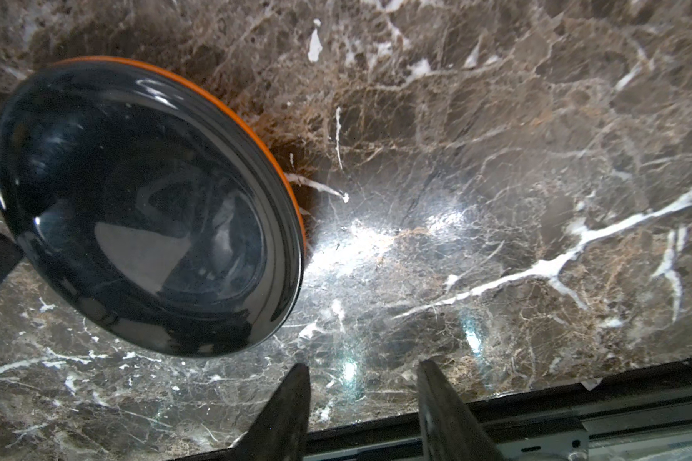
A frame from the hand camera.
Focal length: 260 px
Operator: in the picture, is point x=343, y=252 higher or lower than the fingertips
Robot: higher
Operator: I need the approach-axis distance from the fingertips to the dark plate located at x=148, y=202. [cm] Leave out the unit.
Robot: 7.0
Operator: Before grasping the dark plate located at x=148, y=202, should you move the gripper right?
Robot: no
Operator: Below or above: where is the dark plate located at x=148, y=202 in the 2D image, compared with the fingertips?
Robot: above
